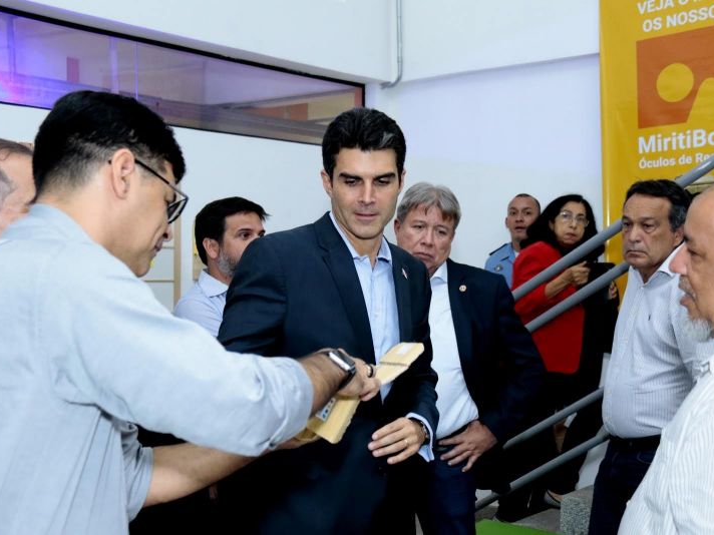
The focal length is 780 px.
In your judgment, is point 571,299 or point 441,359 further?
point 571,299

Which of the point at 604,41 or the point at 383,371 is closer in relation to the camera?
the point at 383,371

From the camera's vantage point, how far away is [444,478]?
9.01ft

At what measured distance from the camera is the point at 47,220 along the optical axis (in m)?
1.19

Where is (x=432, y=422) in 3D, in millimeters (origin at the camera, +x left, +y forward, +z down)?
(-200, 2061, 409)

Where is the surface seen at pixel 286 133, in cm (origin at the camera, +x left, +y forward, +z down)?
(58, 637, -109)

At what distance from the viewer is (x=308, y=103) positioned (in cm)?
654

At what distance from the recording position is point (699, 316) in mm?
1744

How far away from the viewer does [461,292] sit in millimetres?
2939

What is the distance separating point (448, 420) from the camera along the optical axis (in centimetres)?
282

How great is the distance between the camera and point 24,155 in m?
2.01

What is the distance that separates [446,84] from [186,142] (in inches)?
92.3

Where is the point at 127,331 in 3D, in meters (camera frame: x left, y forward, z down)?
(0.31, 1.07, 0.09)

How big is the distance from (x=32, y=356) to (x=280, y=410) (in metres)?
0.35

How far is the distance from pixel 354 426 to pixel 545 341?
315 centimetres

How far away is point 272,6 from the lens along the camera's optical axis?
230 inches

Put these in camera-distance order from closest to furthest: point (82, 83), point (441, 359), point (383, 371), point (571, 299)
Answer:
1. point (383, 371)
2. point (441, 359)
3. point (571, 299)
4. point (82, 83)

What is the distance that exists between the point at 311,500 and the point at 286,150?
15.2 feet

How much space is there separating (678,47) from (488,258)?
1.90 metres

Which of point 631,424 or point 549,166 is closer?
point 631,424

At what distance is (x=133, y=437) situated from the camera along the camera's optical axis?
142 cm

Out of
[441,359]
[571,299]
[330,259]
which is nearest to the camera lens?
[330,259]

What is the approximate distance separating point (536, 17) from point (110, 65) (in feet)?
10.2
